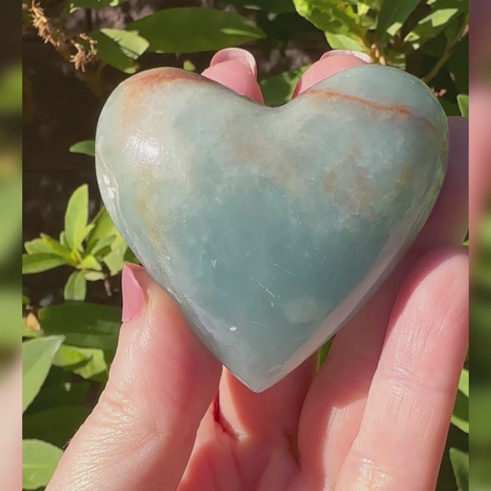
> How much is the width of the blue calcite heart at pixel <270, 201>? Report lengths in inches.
About 2.6 in.
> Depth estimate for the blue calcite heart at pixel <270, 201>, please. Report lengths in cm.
About 24.8 cm.
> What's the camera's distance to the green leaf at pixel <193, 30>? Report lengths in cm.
About 35.0 cm.
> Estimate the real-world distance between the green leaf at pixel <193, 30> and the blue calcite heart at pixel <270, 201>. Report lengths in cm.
About 12.2 cm.
